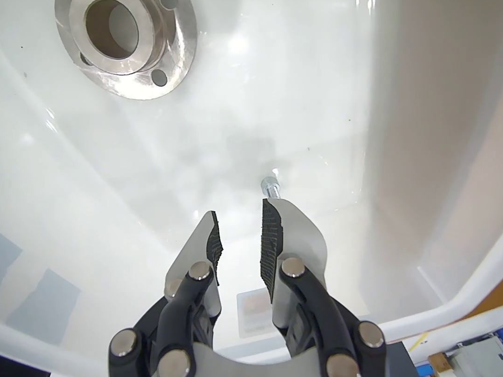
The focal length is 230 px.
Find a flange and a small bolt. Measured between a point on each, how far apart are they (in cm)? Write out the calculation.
Flange: at (130, 35), depth ≈ 8.6 cm
Small bolt: at (122, 343), depth ≈ 6.7 cm
Gap across the image ≈ 11.2 cm
Depth gap = 8.6 − 6.7 = 1.9 cm
Total distance = √(gap across the image² + depth gap²) = √(11.2² + 1.9²) = 11.4 cm
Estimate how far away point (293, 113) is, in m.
0.127
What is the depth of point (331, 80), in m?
0.117
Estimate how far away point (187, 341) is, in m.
0.063
